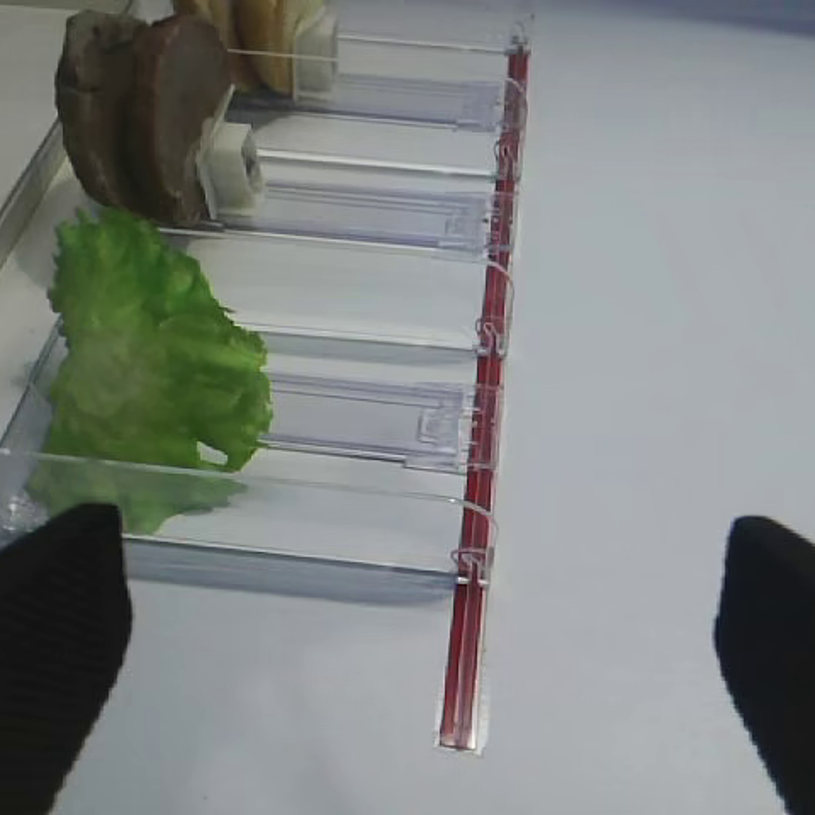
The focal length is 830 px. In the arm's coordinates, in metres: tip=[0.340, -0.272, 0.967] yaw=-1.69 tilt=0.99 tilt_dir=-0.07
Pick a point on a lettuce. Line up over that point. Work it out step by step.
Lettuce: pixel (151, 364)
Going straight down, the gripper lands at: (465, 775)
Offset right in the image ≈ -0.101 m
Offset up in the image ≈ 0.116 m
Image right, in the arm's axes = (cos(yaw), sin(yaw)) = (cos(-1.69), sin(-1.69)) = (-0.119, -0.993)
Image up, in the arm's axes = (-sin(yaw), cos(yaw)) = (0.993, -0.119)
Move = offset right × image right + offset up × image up = -0.101 × (-0.119, -0.993) + 0.116 × (0.993, -0.119) = (0.127, 0.086) m
Goal = tip + move = (0.340, -0.272) + (0.127, 0.086) = (0.467, -0.186) m
Distance to move = √(0.127² + 0.086²) = 0.153 m
Lined up already (within 0.02 m)? 0.153 ≥ 0.02, so no
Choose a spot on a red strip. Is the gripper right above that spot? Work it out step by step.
Red strip: pixel (474, 562)
Going straight down, the gripper lands at: (465, 775)
Offset right in the image ≈ 0.005 m
Offset up in the image ≈ 0.071 m
Image right, in the arm's axes = (cos(yaw), sin(yaw)) = (cos(-1.69), sin(-1.69)) = (-0.119, -0.993)
Image up, in the arm's axes = (-sin(yaw), cos(yaw)) = (0.993, -0.119)
Move = offset right × image right + offset up × image up = 0.005 × (-0.119, -0.993) + 0.071 × (0.993, -0.119) = (0.070, -0.013) m
Goal = tip + move = (0.340, -0.272) + (0.070, -0.013) = (0.410, -0.285) m
Distance to move = √(0.070² + (-0.013)²) = 0.071 m
Lined up (within 0.02 m)? 0.071 ≥ 0.02, so no
